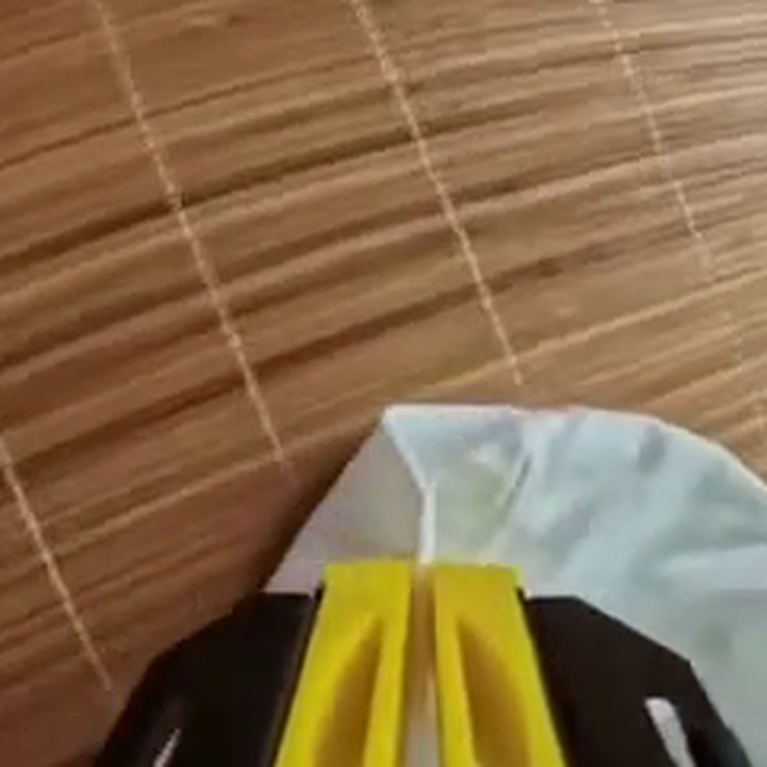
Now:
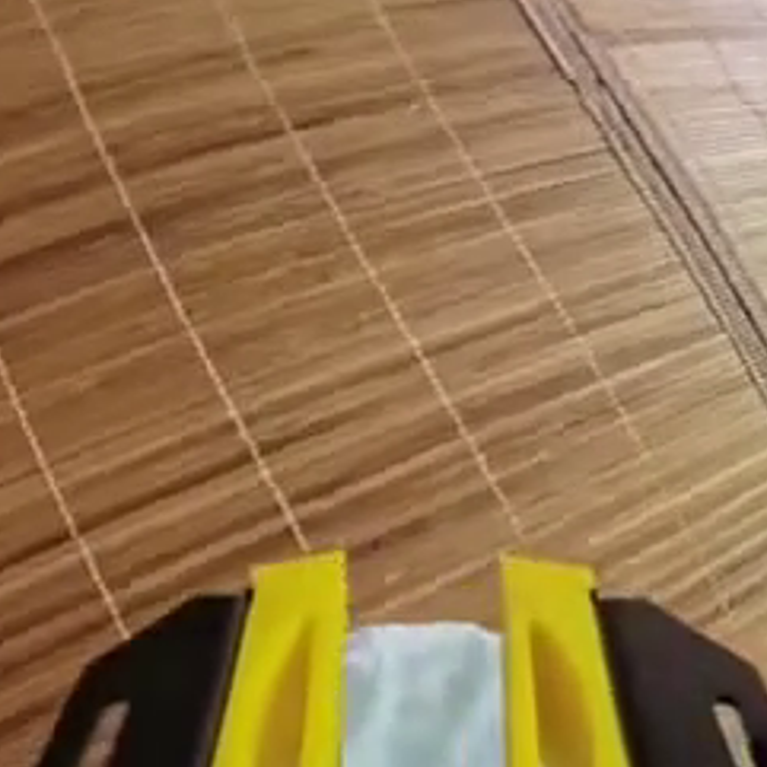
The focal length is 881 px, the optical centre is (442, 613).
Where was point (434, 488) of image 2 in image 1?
[620, 210]
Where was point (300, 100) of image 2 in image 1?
out of view
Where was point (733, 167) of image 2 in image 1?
out of view
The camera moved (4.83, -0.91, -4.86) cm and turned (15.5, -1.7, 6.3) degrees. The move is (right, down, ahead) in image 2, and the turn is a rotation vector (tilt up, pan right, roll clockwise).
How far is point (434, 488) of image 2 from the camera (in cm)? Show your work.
Match in image 1: (620, 210)
Lens distortion: too large to triangulate
Estimated depth ≈ 28.3 cm
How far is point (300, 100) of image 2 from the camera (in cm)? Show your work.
Match in image 1: out of view, so can't triangulate
Estimated depth ≈ 29.4 cm
